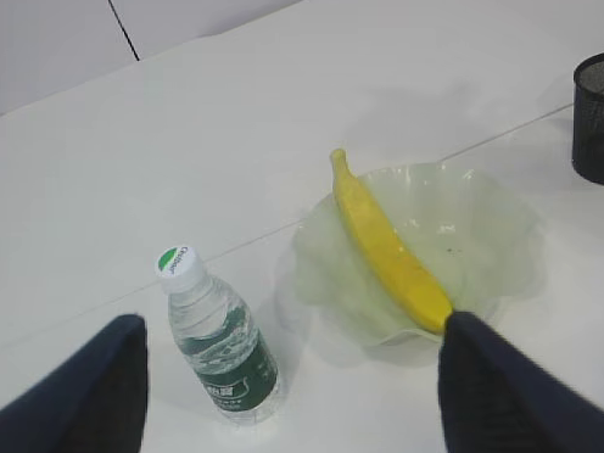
<question>For this image, is the camera closer to point x=303, y=203 or not, when compared with point x=225, y=358?</question>
<answer>No</answer>
<question>distance between point x=295, y=335 and point x=468, y=52, in cm? Answer in a sentence.</question>
<answer>The actual distance between point x=295, y=335 and point x=468, y=52 is close to 49.6 cm.</answer>
<question>Relative to the camera, is point x=295, y=335 nearer than point x=468, y=52?</question>
<answer>Yes</answer>
<question>Does point x=297, y=83 lie farther from the camera than point x=316, y=412?</question>
<answer>Yes</answer>
<question>Estimate the distance between the camera and point x=24, y=122. Give it in cm. Answer in a sentence.</question>
<answer>From the lens, point x=24, y=122 is about 102.4 cm away.</answer>
<question>If I drew a straight line from point x=316, y=412 to point x=24, y=122, how long would it be, in cm? Answer in a sentence.</question>
<answer>The distance of point x=316, y=412 from point x=24, y=122 is about 79.4 cm.</answer>
<question>How far is it from point x=225, y=358 over to point x=297, y=83, in cm? Tell me briefly.</question>
<answer>Straight-line distance, point x=225, y=358 to point x=297, y=83: 54.8 cm.</answer>
